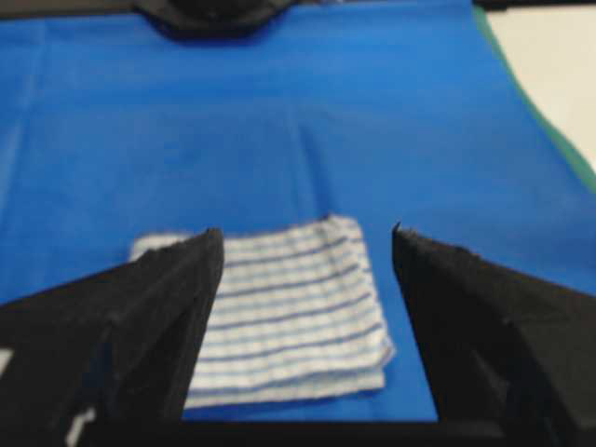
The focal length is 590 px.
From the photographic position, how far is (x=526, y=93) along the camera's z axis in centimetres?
62.5

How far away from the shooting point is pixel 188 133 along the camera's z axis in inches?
23.13

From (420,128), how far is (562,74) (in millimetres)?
198

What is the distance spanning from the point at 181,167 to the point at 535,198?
1.060 ft

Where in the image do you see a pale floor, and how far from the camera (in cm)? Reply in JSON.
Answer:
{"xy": [559, 83], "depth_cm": 64.3}

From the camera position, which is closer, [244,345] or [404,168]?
[244,345]

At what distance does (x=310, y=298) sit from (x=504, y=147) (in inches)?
10.09

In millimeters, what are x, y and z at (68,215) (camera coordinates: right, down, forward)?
(-195, -6, 522)

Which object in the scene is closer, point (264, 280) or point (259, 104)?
point (264, 280)

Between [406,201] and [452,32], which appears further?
[452,32]

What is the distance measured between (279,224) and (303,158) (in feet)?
0.277

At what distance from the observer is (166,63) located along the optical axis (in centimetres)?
65.6

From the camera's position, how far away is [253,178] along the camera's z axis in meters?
0.547

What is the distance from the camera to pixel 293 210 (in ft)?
1.702

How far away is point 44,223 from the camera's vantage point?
51.5 centimetres

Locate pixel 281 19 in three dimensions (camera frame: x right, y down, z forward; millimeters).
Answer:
(-10, -242, 705)

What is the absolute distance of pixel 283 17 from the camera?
2.321 feet

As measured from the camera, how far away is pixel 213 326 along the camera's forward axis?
1.432 feet
